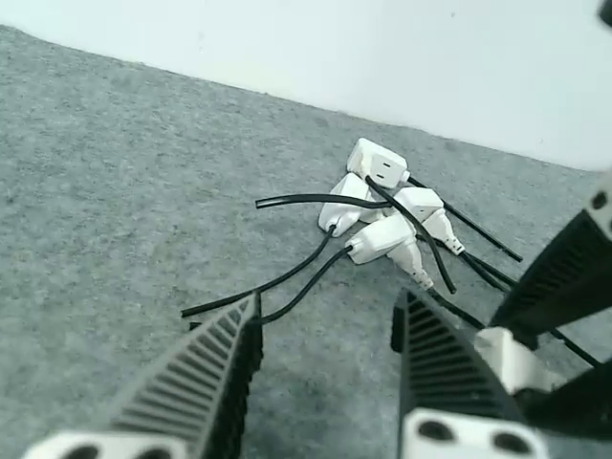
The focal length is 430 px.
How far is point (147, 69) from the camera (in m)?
0.409
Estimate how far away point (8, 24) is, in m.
0.374
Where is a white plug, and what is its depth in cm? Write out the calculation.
Location: (373, 160)
Opposite edges: (352, 152), (407, 179)
Size in pixels = √((407 − 352)² + (179 − 152)²) = 61 px
Physical size ≈ 5.8 cm
Depth = focal length × physical size / size in pixels = 430 × 5.8 / 61 = 40.9 cm
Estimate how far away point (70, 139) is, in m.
0.301
